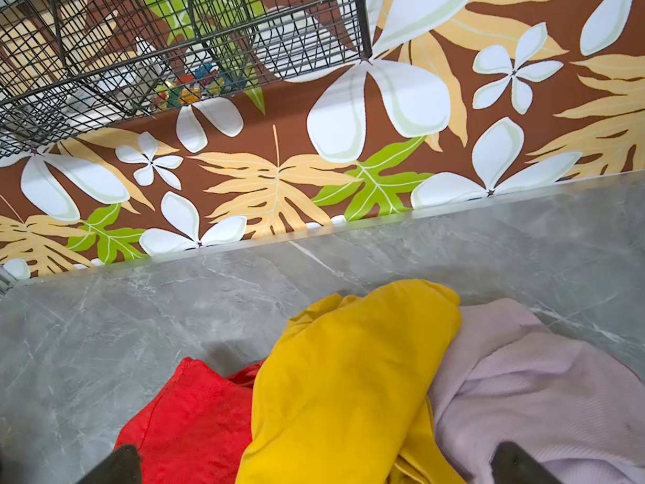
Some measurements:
Question: What's the camera's distance to the bright red cloth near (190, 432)? Reply in plain English.
Answer: 13.7 inches from the camera.

Question: The lilac garment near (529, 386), relative to the gripper: left side or right side? Reply in plain English.
Answer: Going by the photo, right.

Question: Advance the TCP 8 inches along its approach direction: would it remain short of the lilac garment? (Y/N)
Answer: N.

